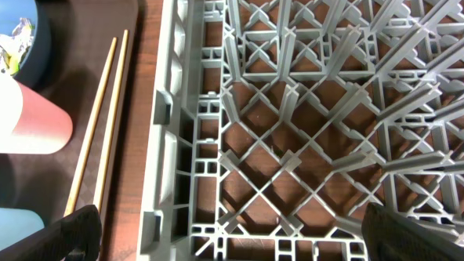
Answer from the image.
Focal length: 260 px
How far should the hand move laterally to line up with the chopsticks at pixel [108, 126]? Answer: 15.0 centimetres to the left.
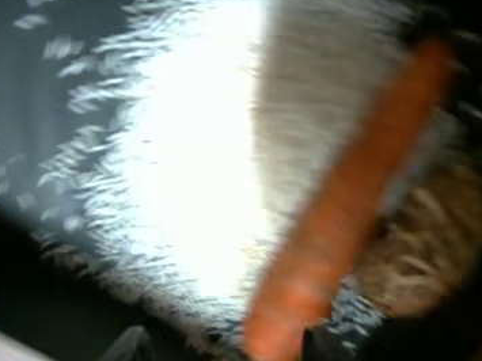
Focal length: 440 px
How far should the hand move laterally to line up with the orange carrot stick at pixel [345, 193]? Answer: 4.6 centimetres to the right.
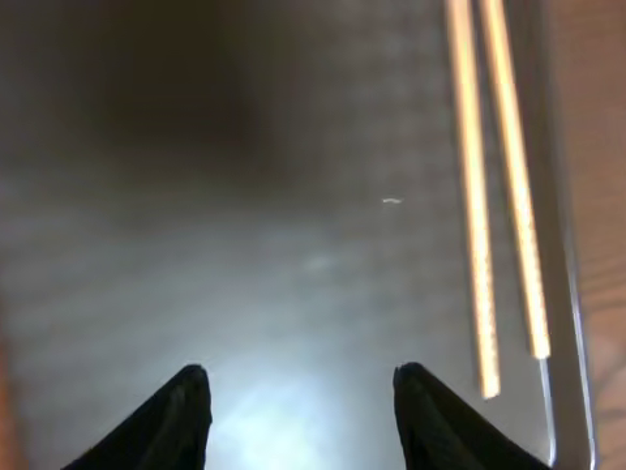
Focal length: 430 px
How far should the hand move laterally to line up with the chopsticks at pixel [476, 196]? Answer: 8.3 centimetres to the right.
